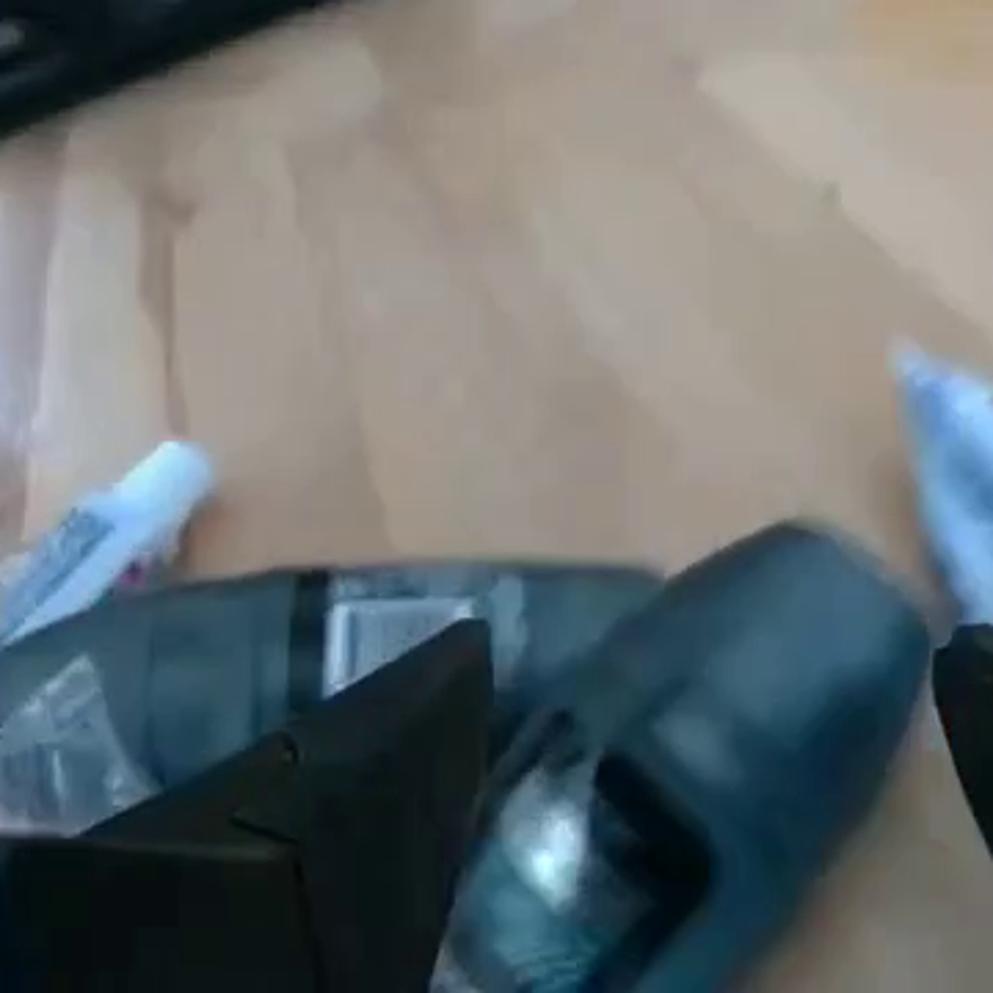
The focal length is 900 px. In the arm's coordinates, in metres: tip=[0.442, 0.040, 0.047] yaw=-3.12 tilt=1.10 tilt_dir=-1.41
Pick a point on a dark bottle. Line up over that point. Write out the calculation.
Dark bottle: pixel (701, 732)
Spot straight below the gripper: (721, 688)
Offset right in the picture: about -0.003 m
Offset up in the picture: about -0.006 m
Picture right, in the arm's axes = (cos(yaw), sin(yaw)) = (cos(-3.12), sin(-3.12)) = (-1.000, -0.022)
Picture up, in the arm's axes = (-sin(yaw), cos(yaw)) = (0.022, -1.000)
Move = offset right * picture right + offset up * picture up = -0.003 * (-1.000, -0.022) + (-0.006) * (0.022, -1.000) = (0.003, 0.006) m
Goal = tip + move = (0.442, 0.040) + (0.003, 0.006) = (0.445, 0.046) m
Distance to move = sqrt(0.003^2 + 0.006^2) = 0.007 m
Lined up to begin with (within 0.02 m)? 0.007 < 0.02, so yes
